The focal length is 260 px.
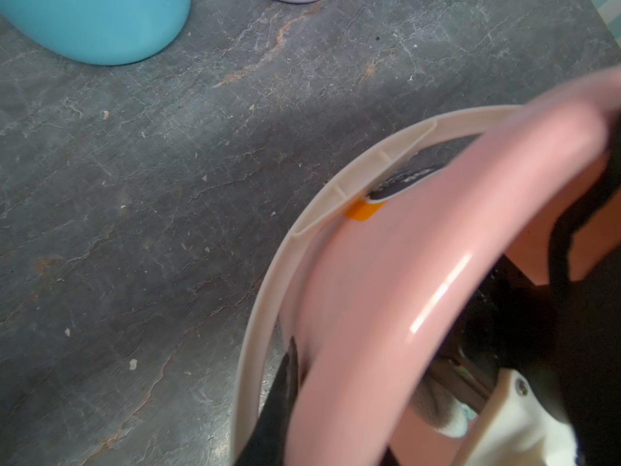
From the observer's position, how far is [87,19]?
21.0 cm

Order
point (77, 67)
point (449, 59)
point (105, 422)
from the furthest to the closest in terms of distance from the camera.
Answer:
point (449, 59) > point (77, 67) > point (105, 422)

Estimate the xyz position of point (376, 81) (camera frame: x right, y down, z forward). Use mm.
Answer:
(81, -174, 314)

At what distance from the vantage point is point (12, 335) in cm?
21.9

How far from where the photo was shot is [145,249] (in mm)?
244

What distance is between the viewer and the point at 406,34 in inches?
13.17

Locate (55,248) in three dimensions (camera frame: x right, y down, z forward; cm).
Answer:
(-22.5, 1.3, 23.3)

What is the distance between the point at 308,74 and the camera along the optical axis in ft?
0.987

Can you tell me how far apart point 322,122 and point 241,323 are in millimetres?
217

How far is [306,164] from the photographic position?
28.2cm

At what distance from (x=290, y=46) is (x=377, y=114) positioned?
128mm

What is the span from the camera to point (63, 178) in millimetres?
243

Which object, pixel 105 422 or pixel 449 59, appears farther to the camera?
pixel 449 59

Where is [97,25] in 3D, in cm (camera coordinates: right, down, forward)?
(-17.8, -16.2, 21.6)

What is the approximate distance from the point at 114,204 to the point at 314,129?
0.695 ft

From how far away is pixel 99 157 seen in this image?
0.251 metres

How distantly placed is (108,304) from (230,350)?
0.113 metres

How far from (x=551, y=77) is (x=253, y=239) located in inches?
18.66

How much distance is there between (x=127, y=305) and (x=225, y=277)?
8.5 cm

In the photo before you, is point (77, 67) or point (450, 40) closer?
point (77, 67)

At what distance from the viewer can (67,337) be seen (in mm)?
225

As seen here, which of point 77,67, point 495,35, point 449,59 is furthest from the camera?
point 495,35

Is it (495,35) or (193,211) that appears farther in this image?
(495,35)
